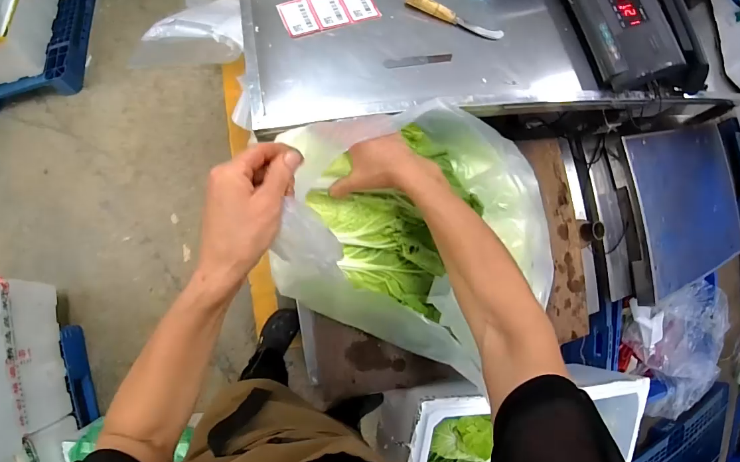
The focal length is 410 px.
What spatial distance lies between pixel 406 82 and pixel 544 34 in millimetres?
328

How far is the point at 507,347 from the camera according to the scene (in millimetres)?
359

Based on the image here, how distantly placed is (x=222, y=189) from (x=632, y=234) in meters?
1.09

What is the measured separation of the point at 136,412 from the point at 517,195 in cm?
53.3

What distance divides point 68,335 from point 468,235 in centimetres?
134.9

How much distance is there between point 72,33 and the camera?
114.1 cm

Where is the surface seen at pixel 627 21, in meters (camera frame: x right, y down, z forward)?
(0.512, -0.377, 0.589)

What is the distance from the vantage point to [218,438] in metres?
0.44

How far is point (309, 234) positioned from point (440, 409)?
0.49 meters

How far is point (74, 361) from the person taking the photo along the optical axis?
1.08 meters

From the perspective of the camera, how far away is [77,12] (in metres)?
1.16

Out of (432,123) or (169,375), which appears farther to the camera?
(432,123)

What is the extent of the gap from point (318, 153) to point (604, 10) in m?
0.64

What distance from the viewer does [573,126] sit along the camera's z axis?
100.6cm

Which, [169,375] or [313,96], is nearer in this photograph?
[169,375]

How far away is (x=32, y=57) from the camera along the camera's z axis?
1.06 m

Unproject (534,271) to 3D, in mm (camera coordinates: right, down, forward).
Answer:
(248, 61, 575)

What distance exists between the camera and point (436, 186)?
0.44 metres

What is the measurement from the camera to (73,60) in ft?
3.83

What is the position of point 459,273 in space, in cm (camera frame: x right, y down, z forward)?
(9.0, 4.3, 40.1)
